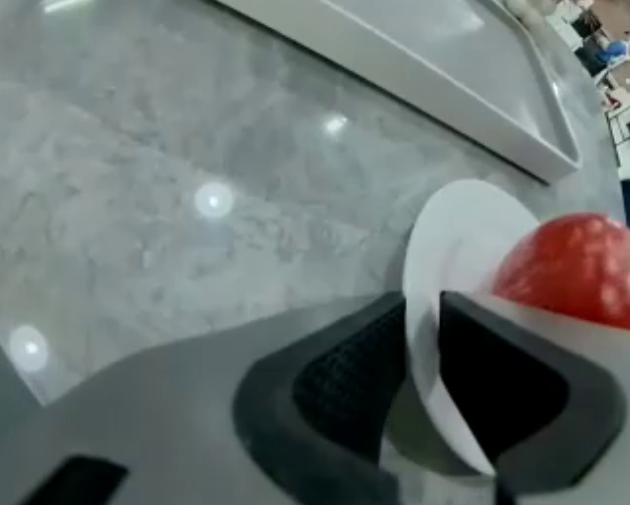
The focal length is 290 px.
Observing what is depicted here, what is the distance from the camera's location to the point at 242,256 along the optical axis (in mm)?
111

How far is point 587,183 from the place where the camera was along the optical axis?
251mm

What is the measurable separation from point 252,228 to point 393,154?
0.08 metres

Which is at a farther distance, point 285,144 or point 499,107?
point 499,107

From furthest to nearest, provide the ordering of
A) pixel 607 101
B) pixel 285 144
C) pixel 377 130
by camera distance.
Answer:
pixel 607 101 → pixel 377 130 → pixel 285 144

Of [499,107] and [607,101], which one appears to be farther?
[607,101]

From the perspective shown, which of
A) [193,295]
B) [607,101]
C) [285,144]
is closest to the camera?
[193,295]

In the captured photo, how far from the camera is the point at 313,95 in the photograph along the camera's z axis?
137 millimetres

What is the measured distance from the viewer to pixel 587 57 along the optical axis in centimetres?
244.4

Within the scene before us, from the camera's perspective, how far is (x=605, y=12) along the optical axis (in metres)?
2.13

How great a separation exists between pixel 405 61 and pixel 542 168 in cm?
15.3

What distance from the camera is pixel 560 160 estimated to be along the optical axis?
0.567 feet

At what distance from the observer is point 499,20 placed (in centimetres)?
25.5

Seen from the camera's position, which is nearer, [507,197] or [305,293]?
[305,293]

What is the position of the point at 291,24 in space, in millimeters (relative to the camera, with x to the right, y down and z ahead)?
(-20, -112, 126)

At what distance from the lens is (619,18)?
2.04 metres

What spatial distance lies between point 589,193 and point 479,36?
231 millimetres

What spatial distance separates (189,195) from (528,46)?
16.24 inches

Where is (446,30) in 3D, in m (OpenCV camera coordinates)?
(0.106, -0.192, 0.192)

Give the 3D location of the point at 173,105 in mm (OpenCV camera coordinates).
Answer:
(-60, -54, 112)

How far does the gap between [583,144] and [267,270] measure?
452 mm

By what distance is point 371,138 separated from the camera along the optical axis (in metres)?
0.14

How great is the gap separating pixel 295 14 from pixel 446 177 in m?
0.12
